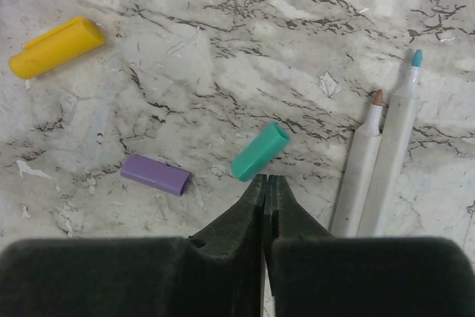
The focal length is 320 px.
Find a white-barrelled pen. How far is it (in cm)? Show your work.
Position in the image: (366, 139)
Edges: (347, 160), (373, 167)
Size in pixels = sqrt((373 - 347)^2 + (167 - 160)^2) = 27 px
Physical size: about 1.2 cm
Distance = focal length * physical size / size in pixels = 320 * 1.2 / 27 = 14.2 cm
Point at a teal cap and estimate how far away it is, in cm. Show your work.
Position in the image: (272, 139)
Edges: (235, 176), (282, 130)
Size in pixels = sqrt((282 - 235)^2 + (176 - 130)^2) = 66 px
Physical size: about 3.2 cm
Distance = focal length * physical size / size in pixels = 320 * 3.2 / 66 = 15.5 cm
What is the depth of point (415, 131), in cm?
15.5
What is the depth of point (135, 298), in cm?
3.0
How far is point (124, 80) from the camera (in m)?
0.150
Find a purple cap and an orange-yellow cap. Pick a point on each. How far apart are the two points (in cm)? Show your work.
Purple cap: pixel (143, 169), depth: about 15.4 cm
Orange-yellow cap: pixel (74, 38), depth: about 13.6 cm
Offset across the image: about 6.1 cm
Depth offset = 15.4 - 13.6 = 1.8 cm
Total distance = sqrt(offset across the image^2 + depth offset^2) = sqrt(6.1^2 + 1.8^2) = 6.4 cm
